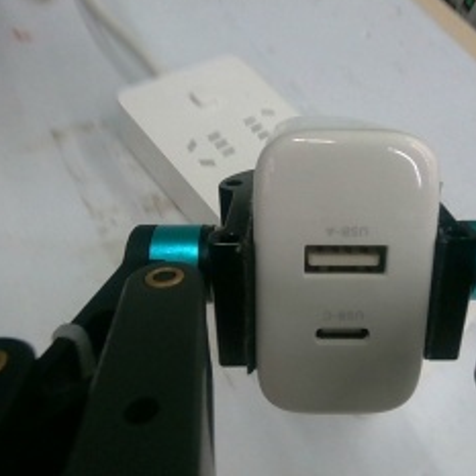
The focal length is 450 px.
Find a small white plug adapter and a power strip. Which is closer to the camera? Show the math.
Small white plug adapter: pixel (346, 176), depth ≈ 8.2 cm
Power strip: pixel (205, 113), depth ≈ 25.2 cm
Comparison: 8.2 < 25.2
Answer: small white plug adapter
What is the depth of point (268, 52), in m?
0.347
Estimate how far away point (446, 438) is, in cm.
21.1
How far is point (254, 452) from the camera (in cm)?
18.9
